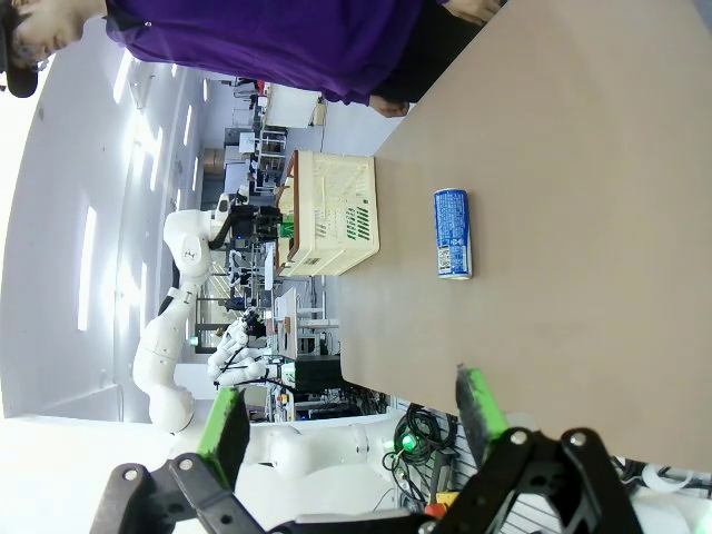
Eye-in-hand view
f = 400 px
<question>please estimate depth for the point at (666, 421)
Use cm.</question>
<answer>The point at (666, 421) sits about 26.5 cm away.</answer>
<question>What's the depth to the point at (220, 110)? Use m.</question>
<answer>4.928 m, roughly.</answer>
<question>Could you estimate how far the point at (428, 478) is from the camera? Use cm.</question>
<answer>Somewhere near 88.8 cm.</answer>
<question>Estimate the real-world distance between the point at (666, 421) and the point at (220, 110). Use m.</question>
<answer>approx 5.632 m</answer>
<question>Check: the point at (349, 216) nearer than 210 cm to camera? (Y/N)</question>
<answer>Y</answer>
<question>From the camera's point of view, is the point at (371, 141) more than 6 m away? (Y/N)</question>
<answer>N</answer>
